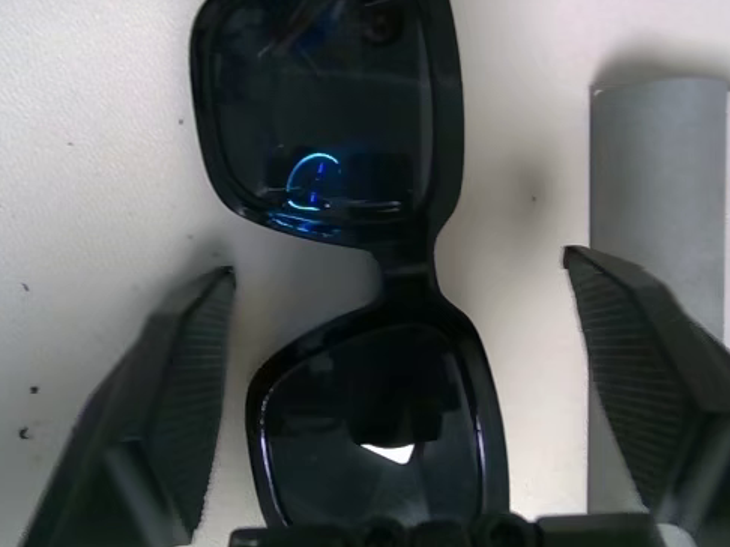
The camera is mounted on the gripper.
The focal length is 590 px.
[request] Answer this for the image: the surface at (532, 498) closer to the camera than the black sunglasses at (337, 145)?
(A) Yes
(B) No
[reply] (B) No
[request] Can you tell how far the surface at (681, 281) is from the camera?
(A) 10.0cm
(B) 15.9cm
[reply] (B) 15.9cm
[request] How far back from the lens is the surface at (661, 95)?
(A) 15.4cm
(B) 10.4cm
[reply] (A) 15.4cm
[request] How far into the scene is the surface at (317, 373), counting from the camera?
(A) 1.9cm
(B) 13.9cm
(C) 3.7cm
(D) 7.2cm
[reply] (B) 13.9cm
